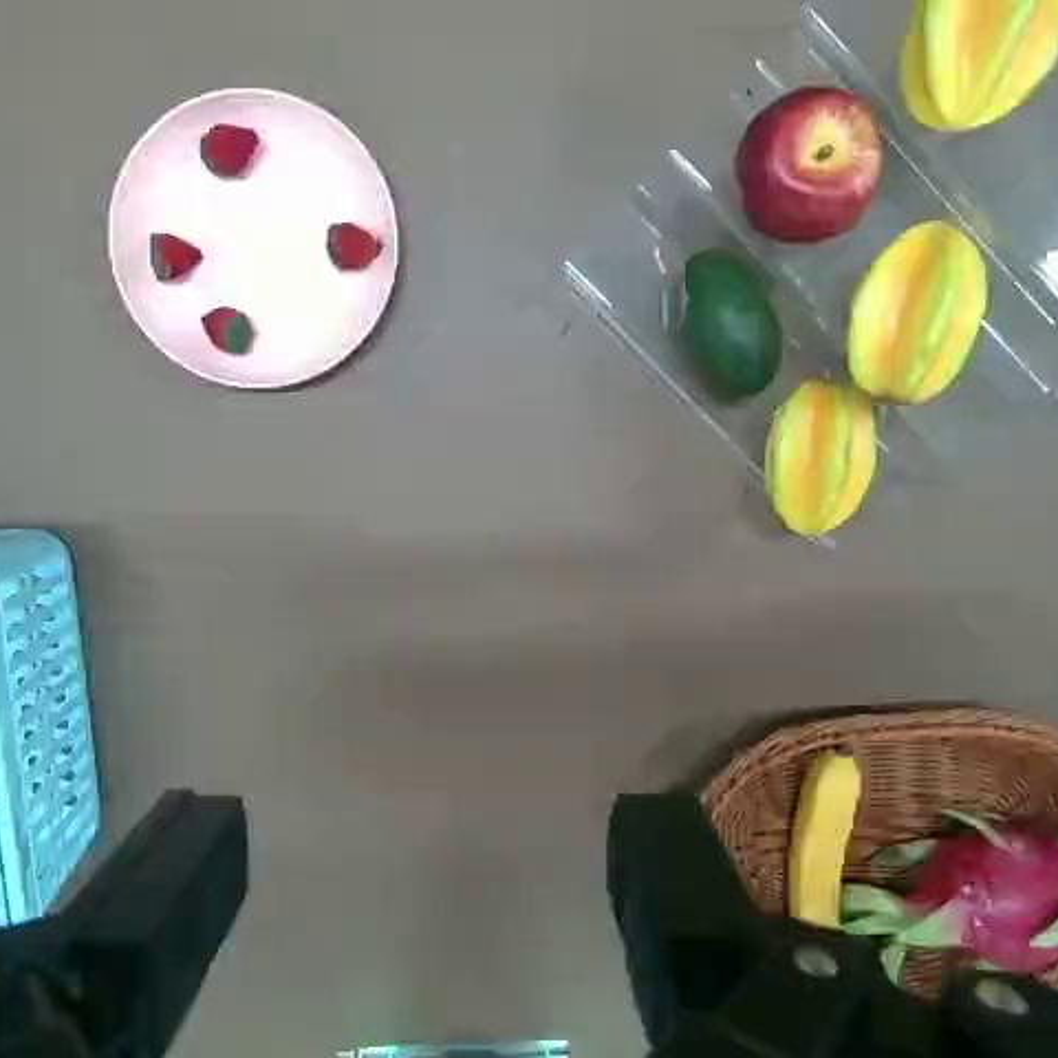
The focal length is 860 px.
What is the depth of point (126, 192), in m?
0.576
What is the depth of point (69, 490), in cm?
63.2
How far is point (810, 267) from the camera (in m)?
0.613
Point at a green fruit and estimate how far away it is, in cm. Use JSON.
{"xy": [730, 320], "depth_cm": 53.6}
